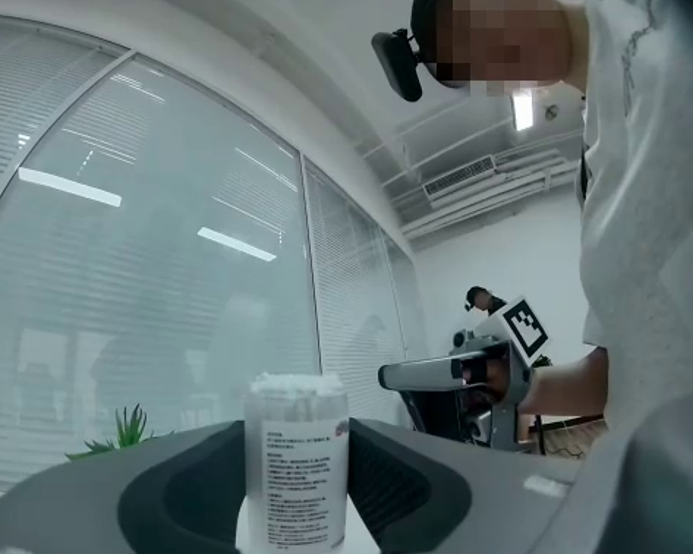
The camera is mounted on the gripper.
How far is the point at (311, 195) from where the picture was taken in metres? The distance from the camera to the point at (311, 195) is 1.2 m.
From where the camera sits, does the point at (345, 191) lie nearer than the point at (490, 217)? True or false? True
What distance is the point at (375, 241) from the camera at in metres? The range from the camera to the point at (375, 241) is 2.0 m.
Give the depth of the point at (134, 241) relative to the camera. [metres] The point at (134, 241) appears at a camera distance of 0.4 m.
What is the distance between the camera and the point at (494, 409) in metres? The distance from the camera to the point at (494, 409) is 0.2 m.
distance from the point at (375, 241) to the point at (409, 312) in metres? The point at (409, 312) lies at a distance from the point at (375, 241) of about 0.8 m.
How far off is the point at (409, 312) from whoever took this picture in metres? The range from the camera to the point at (409, 312) is 2.1 m.
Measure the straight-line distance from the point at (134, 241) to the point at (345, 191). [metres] Going straight from the point at (134, 241) to the point at (345, 191) covers 1.5 m.
